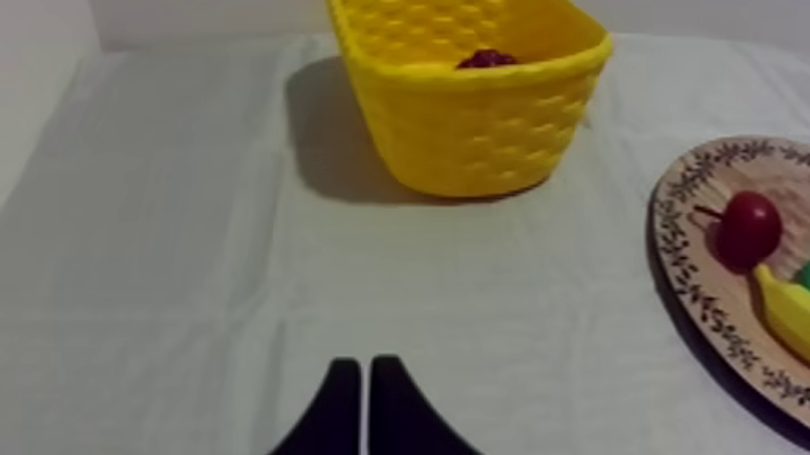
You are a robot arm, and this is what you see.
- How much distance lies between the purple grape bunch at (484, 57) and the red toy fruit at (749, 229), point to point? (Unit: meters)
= 0.25
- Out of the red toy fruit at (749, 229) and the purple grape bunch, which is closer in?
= red toy fruit
